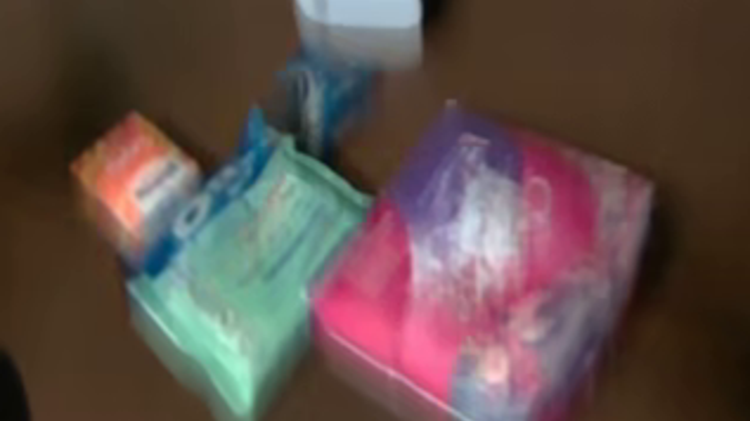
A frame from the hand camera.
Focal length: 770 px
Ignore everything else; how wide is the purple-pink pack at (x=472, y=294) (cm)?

12.0 centimetres.

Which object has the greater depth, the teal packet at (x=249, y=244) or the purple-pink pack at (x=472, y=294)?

The teal packet.

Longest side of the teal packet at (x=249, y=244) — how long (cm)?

13.4 centimetres.

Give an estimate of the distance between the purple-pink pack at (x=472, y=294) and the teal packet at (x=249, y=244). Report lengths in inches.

4.9 inches.

